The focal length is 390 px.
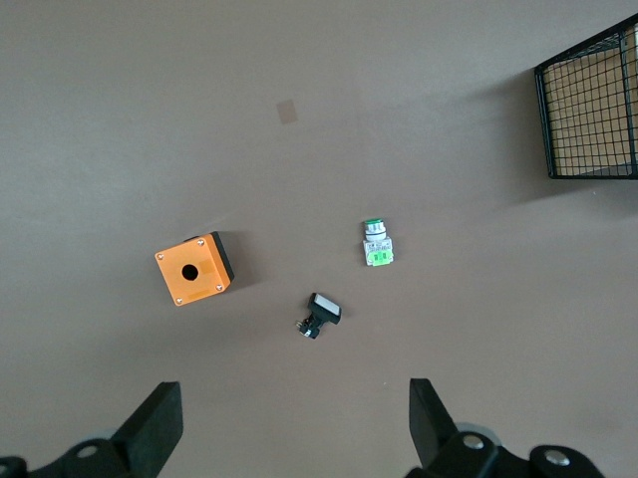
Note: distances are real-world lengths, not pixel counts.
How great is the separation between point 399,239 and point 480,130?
0.189 m

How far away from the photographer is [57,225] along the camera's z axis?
555 millimetres

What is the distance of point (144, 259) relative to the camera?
0.565m

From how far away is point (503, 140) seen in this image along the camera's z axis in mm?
540

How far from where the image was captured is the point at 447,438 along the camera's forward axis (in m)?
0.112

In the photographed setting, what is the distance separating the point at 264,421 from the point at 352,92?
51.6 cm

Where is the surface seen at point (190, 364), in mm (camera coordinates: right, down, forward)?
(-203, 188, 594)

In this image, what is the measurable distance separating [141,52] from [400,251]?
1.480ft

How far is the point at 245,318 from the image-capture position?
581 mm

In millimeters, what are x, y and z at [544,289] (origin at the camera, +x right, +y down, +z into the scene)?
(335, 69, 578)

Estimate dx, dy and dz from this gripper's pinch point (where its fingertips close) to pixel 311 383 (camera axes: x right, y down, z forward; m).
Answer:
(-0.006, 0.157, 0.437)

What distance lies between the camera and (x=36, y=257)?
563 mm

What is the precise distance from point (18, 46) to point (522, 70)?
68.0cm

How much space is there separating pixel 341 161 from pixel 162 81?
267 millimetres

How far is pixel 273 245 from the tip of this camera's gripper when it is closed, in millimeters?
407

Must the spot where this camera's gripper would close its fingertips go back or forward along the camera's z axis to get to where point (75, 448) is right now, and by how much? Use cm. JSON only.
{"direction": "back", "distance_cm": 5.9}

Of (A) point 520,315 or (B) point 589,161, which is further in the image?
(A) point 520,315

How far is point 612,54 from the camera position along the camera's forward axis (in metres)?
0.457

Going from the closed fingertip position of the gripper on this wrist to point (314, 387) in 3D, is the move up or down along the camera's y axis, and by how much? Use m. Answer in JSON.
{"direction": "down", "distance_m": 0.164}

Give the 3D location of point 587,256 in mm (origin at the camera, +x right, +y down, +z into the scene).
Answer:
(395, 20, 570)

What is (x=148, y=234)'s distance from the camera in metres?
0.558

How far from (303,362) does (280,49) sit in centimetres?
45.3

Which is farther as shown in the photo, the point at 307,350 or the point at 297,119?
the point at 307,350

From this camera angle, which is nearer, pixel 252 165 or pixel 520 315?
pixel 252 165

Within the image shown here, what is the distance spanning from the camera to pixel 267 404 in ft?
1.992
